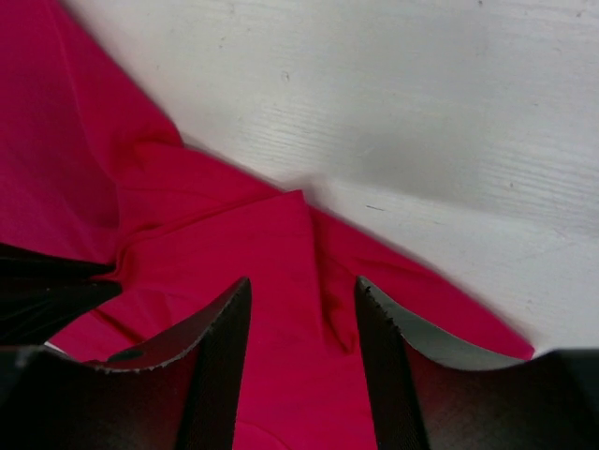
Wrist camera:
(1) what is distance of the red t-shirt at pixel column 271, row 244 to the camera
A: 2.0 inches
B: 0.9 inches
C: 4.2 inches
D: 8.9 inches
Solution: D: 8.9 inches
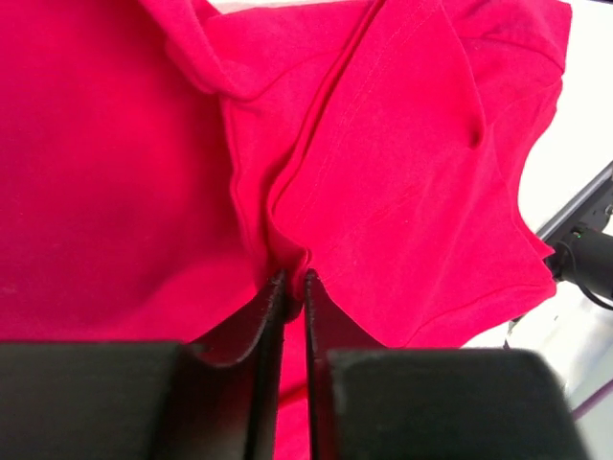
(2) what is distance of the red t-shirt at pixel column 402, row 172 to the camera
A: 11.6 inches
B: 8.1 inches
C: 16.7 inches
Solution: B: 8.1 inches
